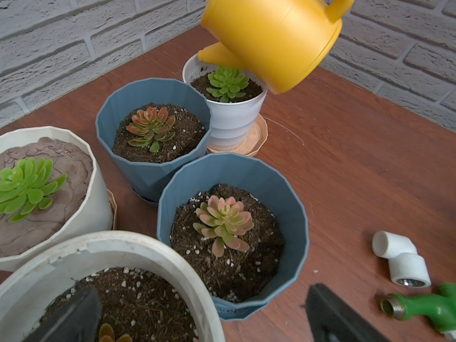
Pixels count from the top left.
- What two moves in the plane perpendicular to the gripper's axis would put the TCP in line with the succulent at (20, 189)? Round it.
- Shift 17cm left and 2cm down.
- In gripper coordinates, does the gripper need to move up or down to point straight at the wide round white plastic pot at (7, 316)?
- Shift down.
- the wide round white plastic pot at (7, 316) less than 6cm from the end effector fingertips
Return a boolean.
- false
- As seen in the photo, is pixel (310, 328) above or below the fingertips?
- In the photo, pixel (310, 328) is below the fingertips.
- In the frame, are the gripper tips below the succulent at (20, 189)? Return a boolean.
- True.
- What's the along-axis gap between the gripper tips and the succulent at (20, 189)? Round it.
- Still 11cm.
